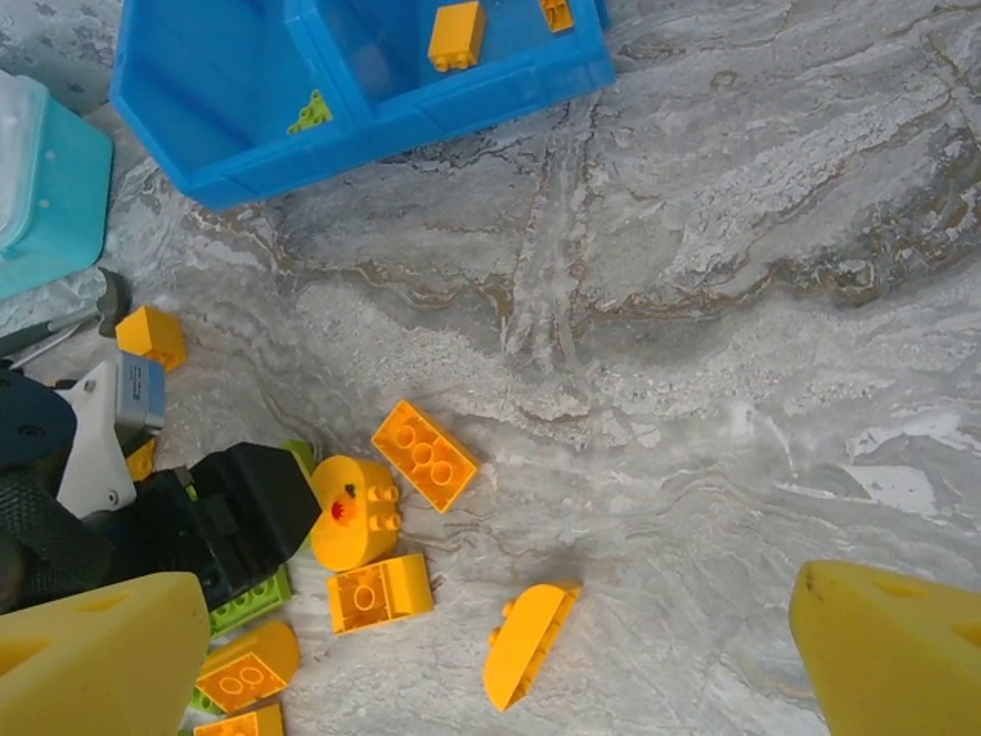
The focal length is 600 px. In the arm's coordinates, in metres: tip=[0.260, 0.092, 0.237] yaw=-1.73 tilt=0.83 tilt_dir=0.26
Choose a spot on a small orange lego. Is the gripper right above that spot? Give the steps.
Small orange lego: pixel (417, 445)
Spot straight below the gripper: (686, 565)
Gap right in the image ≈ -0.136 m
Gap up in the image ≈ 0.067 m
Image right, in the arm's axes = (cos(yaw), sin(yaw)) = (cos(-1.73), sin(-1.73)) = (-0.159, -0.987)
Image up, in the arm's axes = (-sin(yaw), cos(yaw)) = (0.987, -0.159)
Move = gap right * image right + gap up * image up = -0.136 * (-0.159, -0.987) + 0.067 * (0.987, -0.159) = (0.088, 0.124) m
Goal = tip + move = (0.260, 0.092) + (0.088, 0.124) = (0.348, 0.216) m
Length of the move = sqrt(0.088^2 + 0.124^2) = 0.152 m
Lined up (within 0.02 m)? 0.152 >= 0.02, so no
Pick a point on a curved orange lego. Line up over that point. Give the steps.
Curved orange lego: pixel (523, 643)
Spot straight below the gripper: (686, 565)
Gap right in the image ≈ -0.073 m
Gap up in the image ≈ -0.033 m
Image right, in the arm's axes = (cos(yaw), sin(yaw)) = (cos(-1.73), sin(-1.73)) = (-0.159, -0.987)
Image up, in the arm's axes = (-sin(yaw), cos(yaw)) = (0.987, -0.159)
Move = gap right * image right + gap up * image up = -0.073 * (-0.159, -0.987) + (-0.033) * (0.987, -0.159) = (-0.021, 0.077) m
Goal = tip + move = (0.260, 0.092) + (-0.021, 0.077) = (0.239, 0.169) m
Length of the move = sqrt((-0.021)^2 + 0.077^2) = 0.080 m
Lined up already (within 0.02 m)? 0.080 >= 0.02, so no
